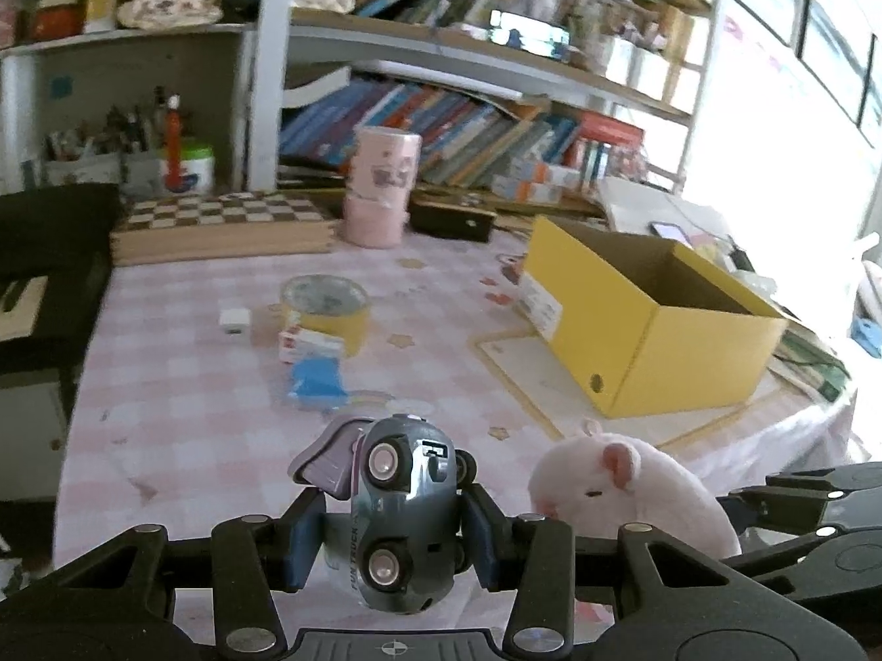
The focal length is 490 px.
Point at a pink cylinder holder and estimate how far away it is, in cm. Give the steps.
Pixel: (381, 188)
Edges: (347, 182), (410, 194)
Apparent span = √((410 - 347)² + (194 - 182)²) = 64 px
Actual span ≈ 8.6 cm
Depth = focal length × actual span / apparent span = 490 × 8.6 / 64 = 65.8 cm
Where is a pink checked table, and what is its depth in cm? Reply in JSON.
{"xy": [184, 398], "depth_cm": 35.7}
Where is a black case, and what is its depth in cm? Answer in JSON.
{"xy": [450, 223], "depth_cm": 72.6}
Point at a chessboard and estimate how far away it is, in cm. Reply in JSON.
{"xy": [223, 221], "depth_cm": 55.7}
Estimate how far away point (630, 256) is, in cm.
56.6
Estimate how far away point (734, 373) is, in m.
0.433
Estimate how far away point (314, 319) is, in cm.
39.8
